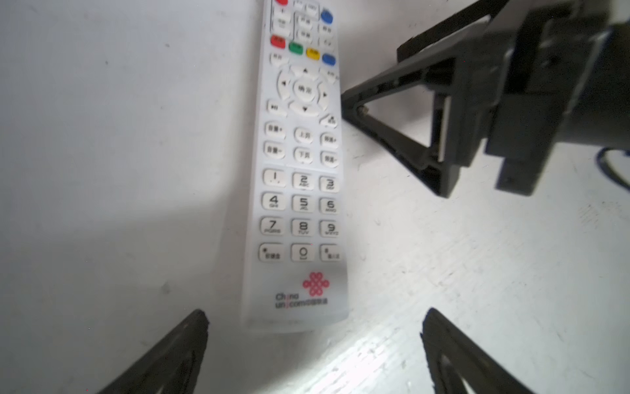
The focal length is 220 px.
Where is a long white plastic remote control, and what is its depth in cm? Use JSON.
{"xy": [296, 271], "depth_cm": 9.9}
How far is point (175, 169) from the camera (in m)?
0.108
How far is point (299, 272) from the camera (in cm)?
10.0
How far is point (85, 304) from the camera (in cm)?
8.8
